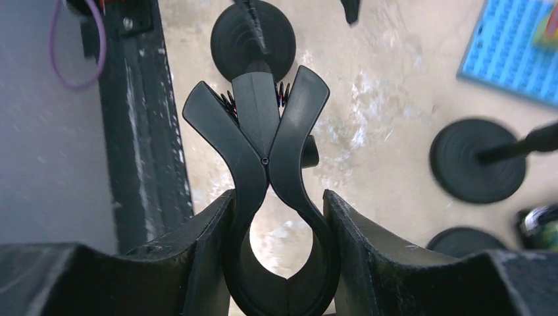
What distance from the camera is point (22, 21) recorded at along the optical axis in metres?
0.463

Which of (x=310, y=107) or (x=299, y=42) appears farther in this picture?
(x=299, y=42)

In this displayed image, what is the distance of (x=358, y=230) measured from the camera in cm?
9.1

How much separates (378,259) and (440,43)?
418 mm

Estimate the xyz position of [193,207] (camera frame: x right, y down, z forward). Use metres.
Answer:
(-0.125, 0.062, 0.390)

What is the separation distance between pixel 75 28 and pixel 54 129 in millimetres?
166

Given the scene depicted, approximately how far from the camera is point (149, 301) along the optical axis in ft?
0.172

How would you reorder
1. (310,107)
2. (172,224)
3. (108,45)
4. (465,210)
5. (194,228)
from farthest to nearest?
1. (108,45)
2. (172,224)
3. (465,210)
4. (310,107)
5. (194,228)

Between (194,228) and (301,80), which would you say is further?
(301,80)

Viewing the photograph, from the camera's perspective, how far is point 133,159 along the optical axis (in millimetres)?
404

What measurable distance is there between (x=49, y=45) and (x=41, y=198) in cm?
24.3

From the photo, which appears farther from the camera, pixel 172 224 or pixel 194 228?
pixel 172 224

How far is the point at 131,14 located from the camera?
1.440 feet

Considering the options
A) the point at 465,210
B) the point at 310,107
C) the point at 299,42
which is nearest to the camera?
the point at 310,107

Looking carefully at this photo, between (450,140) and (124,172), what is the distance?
438mm

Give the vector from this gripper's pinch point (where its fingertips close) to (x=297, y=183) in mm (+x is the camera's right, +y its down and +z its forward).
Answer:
(7, -18, -35)

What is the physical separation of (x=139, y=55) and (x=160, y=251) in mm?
449

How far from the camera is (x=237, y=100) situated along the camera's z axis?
0.114 meters

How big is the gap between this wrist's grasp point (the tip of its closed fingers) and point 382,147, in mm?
265

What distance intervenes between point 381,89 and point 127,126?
365mm

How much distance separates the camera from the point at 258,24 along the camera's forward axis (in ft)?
0.673

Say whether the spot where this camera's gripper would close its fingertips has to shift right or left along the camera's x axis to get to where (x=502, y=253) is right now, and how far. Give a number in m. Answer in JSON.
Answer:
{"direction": "right", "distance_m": 0.028}

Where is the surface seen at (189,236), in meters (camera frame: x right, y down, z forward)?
(-0.028, 0.022, 0.086)

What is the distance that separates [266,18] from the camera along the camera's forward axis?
0.356 metres

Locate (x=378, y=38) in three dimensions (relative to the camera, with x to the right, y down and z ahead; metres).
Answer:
(0.131, -0.173, 0.399)

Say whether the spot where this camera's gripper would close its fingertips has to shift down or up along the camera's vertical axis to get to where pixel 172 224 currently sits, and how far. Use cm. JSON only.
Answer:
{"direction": "down", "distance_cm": 5.9}

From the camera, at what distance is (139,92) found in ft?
1.384
